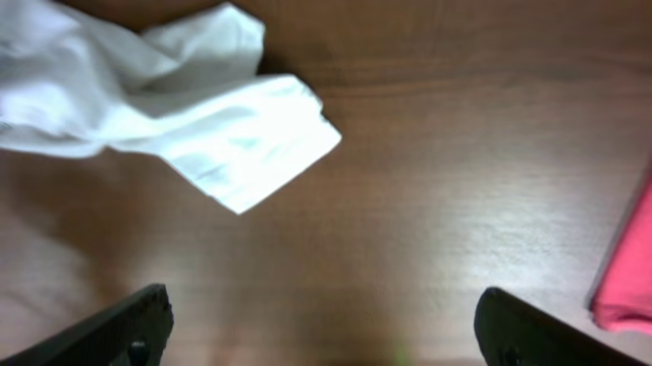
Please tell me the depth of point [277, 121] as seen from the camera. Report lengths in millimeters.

265

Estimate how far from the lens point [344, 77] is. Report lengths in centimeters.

26.0

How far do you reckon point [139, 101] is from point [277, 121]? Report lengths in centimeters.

11.0

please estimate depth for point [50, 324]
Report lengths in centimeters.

39.5

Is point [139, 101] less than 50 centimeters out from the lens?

Yes

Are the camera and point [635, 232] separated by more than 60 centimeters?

No

